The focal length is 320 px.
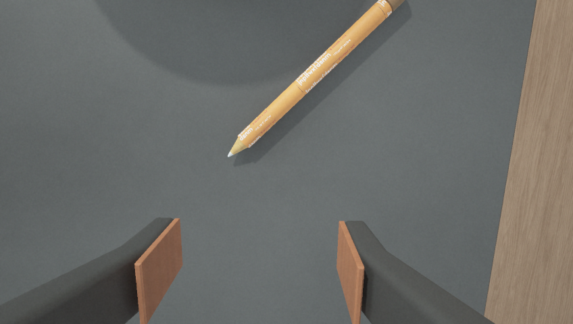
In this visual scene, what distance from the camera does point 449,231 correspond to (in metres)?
0.221

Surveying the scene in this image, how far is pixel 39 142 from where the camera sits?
0.215m

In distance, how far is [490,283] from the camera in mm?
1103

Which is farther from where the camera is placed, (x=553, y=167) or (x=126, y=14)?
(x=553, y=167)

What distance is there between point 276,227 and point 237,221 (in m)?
0.027

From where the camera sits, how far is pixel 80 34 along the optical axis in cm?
20.2

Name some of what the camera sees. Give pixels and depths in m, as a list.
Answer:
- pen (315, 73): 0.193 m

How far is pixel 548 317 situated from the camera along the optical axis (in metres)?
1.122

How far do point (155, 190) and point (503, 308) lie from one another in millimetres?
1339

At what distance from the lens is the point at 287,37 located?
0.656ft

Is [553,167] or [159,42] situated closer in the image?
[159,42]

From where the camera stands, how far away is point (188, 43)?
0.202 metres

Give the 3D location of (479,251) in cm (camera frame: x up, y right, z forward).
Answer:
(-6.3, 13.5, 22.3)

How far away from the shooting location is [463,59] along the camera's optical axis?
0.200 metres

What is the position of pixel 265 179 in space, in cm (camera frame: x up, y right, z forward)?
(-1.2, -1.4, 21.6)

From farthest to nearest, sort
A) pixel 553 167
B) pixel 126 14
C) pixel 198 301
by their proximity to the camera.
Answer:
pixel 553 167 → pixel 198 301 → pixel 126 14

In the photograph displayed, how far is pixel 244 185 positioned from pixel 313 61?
9.4 centimetres

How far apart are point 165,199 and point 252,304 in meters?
0.099
